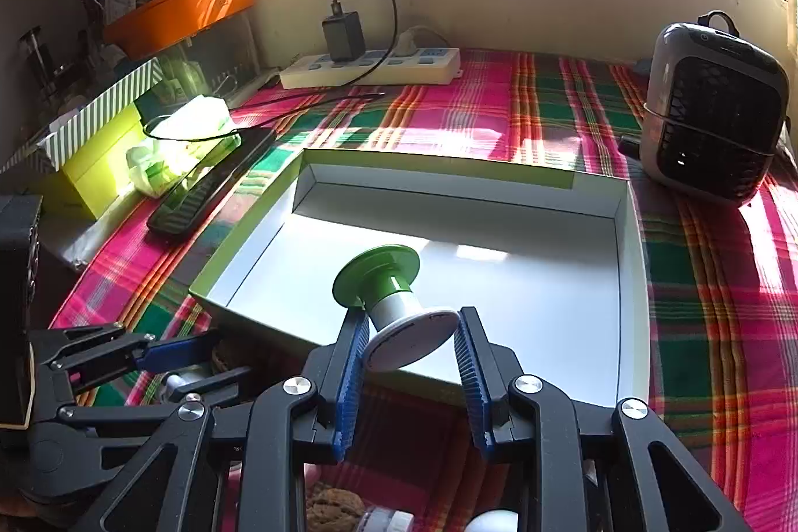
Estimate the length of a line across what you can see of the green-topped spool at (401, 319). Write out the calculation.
True size ≈ 3.8 cm
Edges: (369, 249), (420, 358)
Apparent size = √((420 - 369)² + (358 - 249)²) = 120 px
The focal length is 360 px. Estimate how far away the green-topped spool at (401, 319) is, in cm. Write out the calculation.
Distance = focal length × true size / apparent size = 360 × 3.8 / 120 = 11.4 cm
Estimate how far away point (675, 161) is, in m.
0.210
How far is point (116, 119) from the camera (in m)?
0.336
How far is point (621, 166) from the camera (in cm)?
25.9
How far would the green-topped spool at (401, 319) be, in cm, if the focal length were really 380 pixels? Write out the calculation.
Distance = focal length × true size / apparent size = 380 × 3.8 / 120 = 12.0 cm
